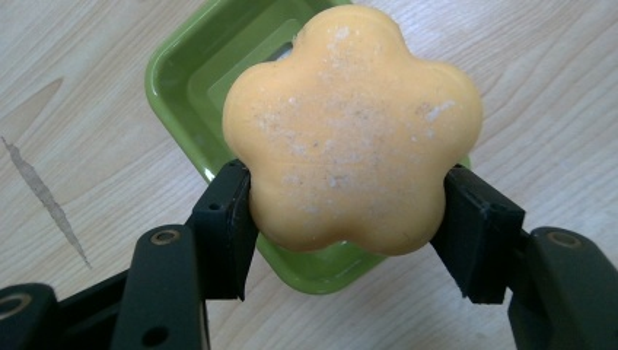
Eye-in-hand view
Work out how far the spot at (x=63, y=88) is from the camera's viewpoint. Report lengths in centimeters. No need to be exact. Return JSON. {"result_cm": 18}
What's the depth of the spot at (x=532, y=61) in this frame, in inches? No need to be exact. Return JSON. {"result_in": 6}
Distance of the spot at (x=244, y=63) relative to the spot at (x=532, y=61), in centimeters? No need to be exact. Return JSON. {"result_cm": 14}
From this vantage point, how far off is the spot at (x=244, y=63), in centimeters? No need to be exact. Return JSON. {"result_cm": 15}
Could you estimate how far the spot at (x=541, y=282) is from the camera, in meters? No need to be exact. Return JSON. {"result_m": 0.06}
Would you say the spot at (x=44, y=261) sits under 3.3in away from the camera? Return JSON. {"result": false}
